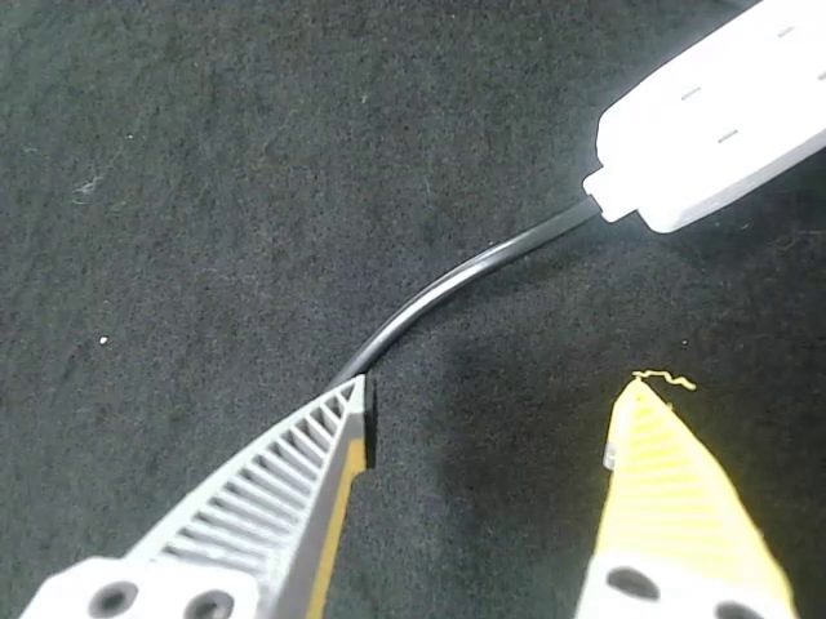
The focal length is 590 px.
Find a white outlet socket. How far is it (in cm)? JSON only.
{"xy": [710, 128], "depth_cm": 11.7}
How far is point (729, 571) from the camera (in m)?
0.072
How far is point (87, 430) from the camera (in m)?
0.172
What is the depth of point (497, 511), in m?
0.136
